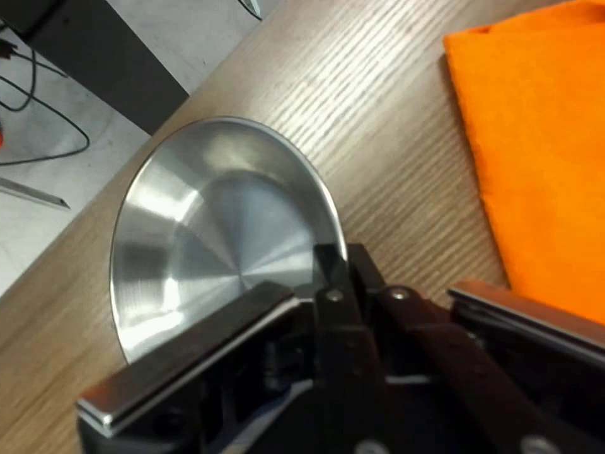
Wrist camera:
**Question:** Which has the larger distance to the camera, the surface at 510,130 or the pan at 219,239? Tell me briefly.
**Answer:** The surface at 510,130 sits farther back.

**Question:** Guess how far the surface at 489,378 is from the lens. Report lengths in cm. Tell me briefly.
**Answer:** It's about 9.0 cm away.

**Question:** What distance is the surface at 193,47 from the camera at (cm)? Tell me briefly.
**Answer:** Maybe 105.9 cm.

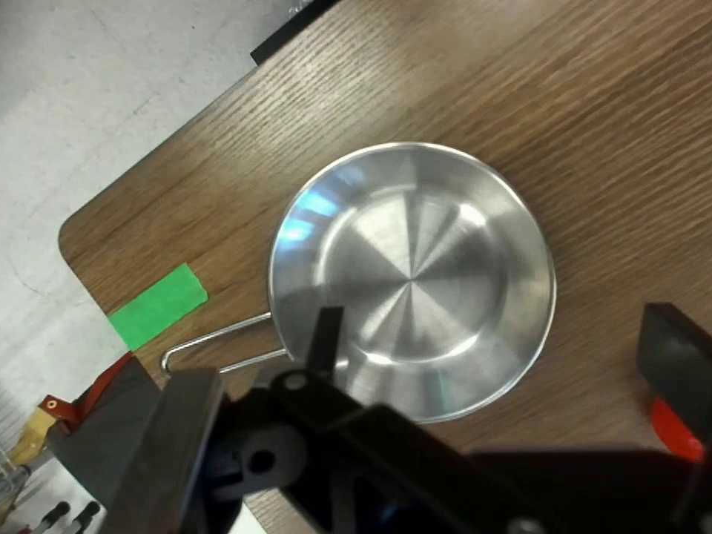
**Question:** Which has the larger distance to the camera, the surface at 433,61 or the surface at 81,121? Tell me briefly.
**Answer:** The surface at 81,121 sits farther back.

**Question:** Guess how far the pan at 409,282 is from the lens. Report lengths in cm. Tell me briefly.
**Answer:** It's about 28.7 cm away.

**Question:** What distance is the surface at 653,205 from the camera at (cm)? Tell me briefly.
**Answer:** Maybe 25.7 cm.

